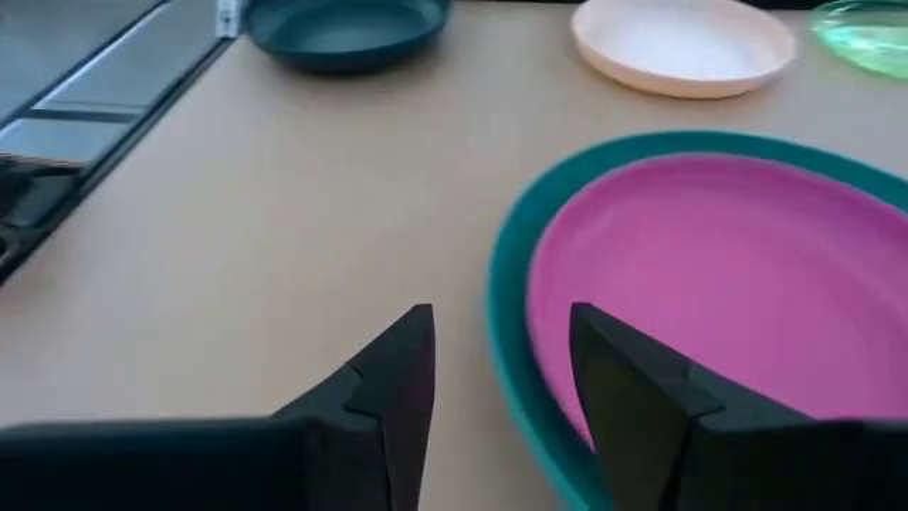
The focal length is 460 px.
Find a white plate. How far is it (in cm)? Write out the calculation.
Pixel: (683, 48)
Edge pixels: (579, 48), (796, 48)
Apparent size = 796 − 579 = 217 px
Actual size ≈ 18.4 cm
Depth = focal length × actual size / apparent size = 460 × 18.4 / 217 = 39.0 cm
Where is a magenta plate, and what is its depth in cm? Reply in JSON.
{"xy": [735, 253], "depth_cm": 24.4}
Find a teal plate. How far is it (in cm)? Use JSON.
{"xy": [562, 453], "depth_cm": 15.9}
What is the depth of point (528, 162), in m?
0.320
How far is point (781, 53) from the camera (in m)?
0.400
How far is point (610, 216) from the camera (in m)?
0.253
